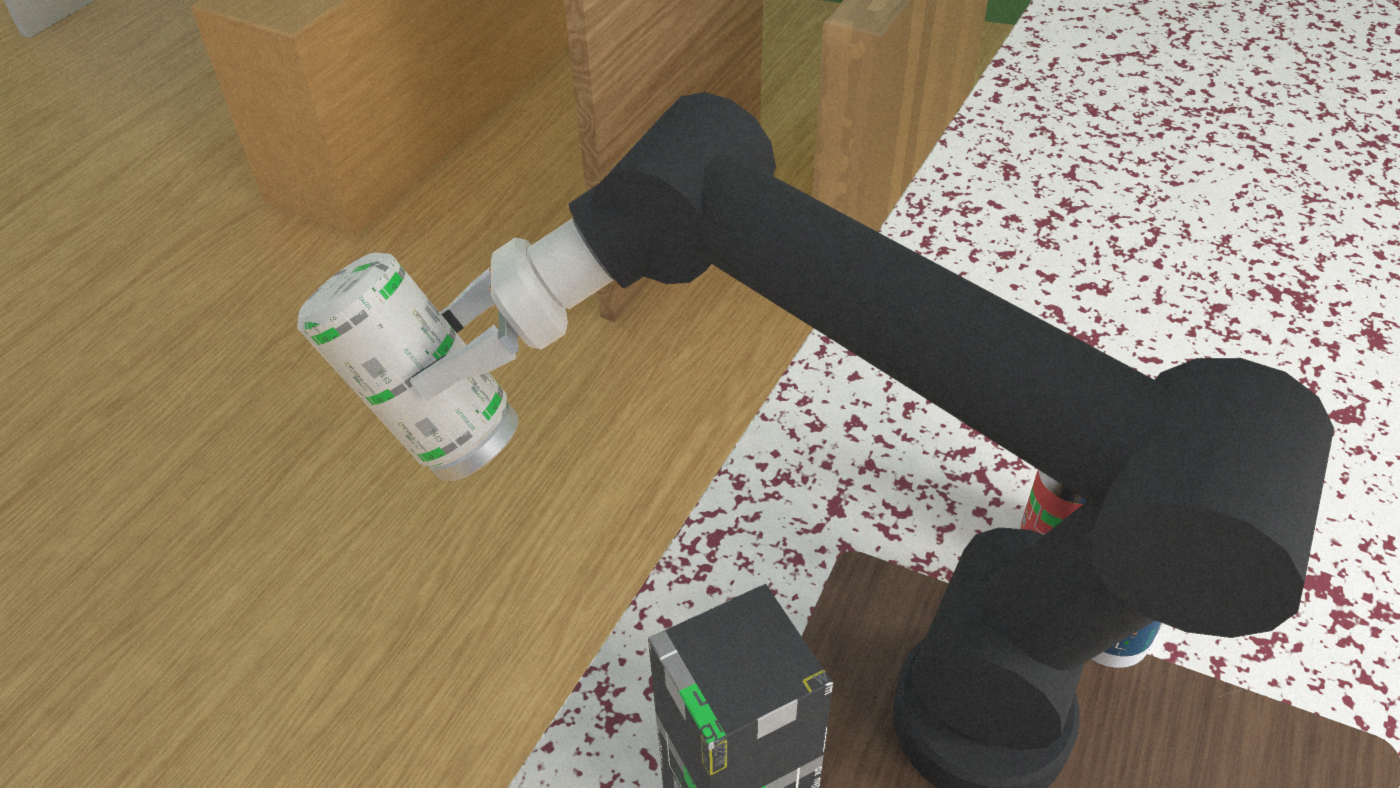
the jar near (x=394, y=347) camera depth:
737 millimeters
shallower of the spot at pixel (x=874, y=642) and the spot at pixel (x=693, y=652):
the spot at pixel (x=693, y=652)
sensor-to-spot at pixel (x=704, y=209) distance:
703 millimeters
lens-to-spot at pixel (x=427, y=417) distance:
760 millimeters
the spot at pixel (x=1278, y=58) z-depth:
1294 millimeters
front-most of the spot at pixel (x=937, y=783), the spot at pixel (x=314, y=128):
the spot at pixel (x=937, y=783)
dist the jar near (x=394, y=347) to the spot at pixel (x=937, y=783):
440 millimeters
